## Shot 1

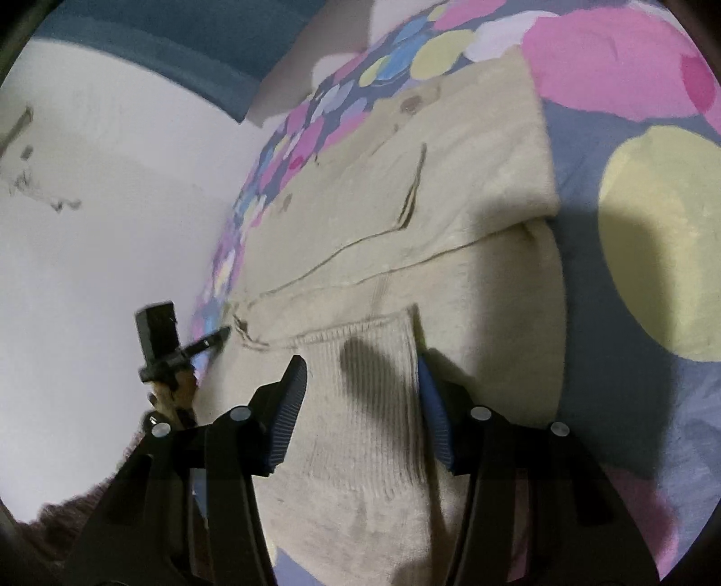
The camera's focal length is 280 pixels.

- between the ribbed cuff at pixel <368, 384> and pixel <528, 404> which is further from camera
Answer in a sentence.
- The ribbed cuff at pixel <368, 384> lies farther out.
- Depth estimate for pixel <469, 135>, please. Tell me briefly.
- Roughly 144 millimetres.
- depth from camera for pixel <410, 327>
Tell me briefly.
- Depth: 134 millimetres.
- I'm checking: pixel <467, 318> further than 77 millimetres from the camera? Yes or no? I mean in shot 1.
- Yes.
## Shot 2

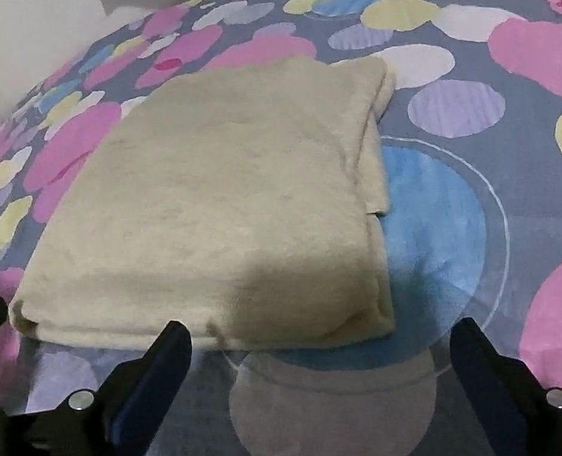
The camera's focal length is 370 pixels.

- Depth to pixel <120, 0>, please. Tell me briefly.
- Somewhere near 743 millimetres.
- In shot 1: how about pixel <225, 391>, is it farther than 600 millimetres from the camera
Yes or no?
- No.
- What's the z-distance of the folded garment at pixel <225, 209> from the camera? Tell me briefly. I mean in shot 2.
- About 187 millimetres from the camera.
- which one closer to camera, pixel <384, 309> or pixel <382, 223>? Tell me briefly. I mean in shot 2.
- Looks like pixel <384, 309>.
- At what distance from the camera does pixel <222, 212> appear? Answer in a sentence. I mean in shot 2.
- The depth is 187 millimetres.
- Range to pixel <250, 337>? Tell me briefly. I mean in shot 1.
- Roughly 295 millimetres.
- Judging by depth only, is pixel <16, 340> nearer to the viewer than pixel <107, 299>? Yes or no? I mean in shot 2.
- No.
